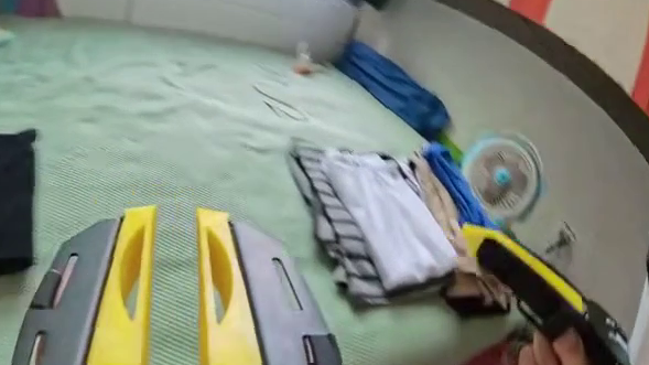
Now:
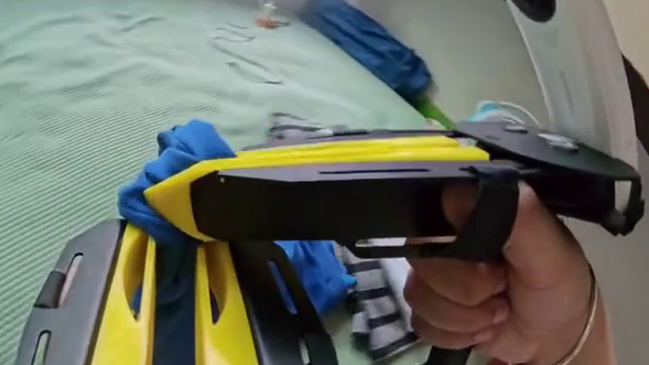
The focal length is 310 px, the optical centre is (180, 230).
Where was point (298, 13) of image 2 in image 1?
[332, 62]
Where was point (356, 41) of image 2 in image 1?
[382, 86]
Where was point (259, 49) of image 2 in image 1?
[293, 93]
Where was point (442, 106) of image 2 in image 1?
[457, 141]
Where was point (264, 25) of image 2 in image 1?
[300, 73]
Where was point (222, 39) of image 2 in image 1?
[262, 84]
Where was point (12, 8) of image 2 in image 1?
[95, 49]
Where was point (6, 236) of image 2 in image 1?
[107, 194]
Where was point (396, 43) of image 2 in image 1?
[417, 87]
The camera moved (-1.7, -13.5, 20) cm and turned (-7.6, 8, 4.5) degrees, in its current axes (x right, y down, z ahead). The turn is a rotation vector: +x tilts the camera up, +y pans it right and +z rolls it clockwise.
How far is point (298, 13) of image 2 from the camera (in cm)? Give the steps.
In image 1: (332, 62)
Lens distortion: too large to triangulate
Depth by eye ≈ 158.6 cm
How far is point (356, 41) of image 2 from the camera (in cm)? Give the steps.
In image 1: (382, 86)
Lens distortion: too large to triangulate
Depth by eye ≈ 128.6 cm
